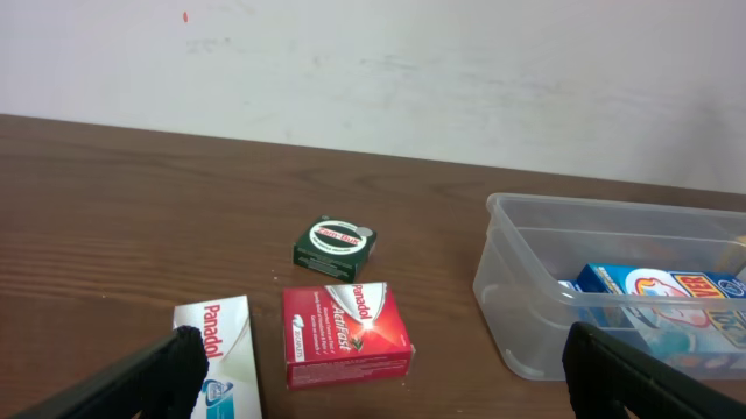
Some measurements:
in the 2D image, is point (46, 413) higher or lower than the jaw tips lower
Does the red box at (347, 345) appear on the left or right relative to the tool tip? left
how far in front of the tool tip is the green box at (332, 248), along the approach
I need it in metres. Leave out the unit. 0.235
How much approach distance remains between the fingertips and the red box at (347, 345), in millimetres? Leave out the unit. 123
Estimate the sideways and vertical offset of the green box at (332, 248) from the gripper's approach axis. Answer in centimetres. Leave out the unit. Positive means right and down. -4.1, 11.7
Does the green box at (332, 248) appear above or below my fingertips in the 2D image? above
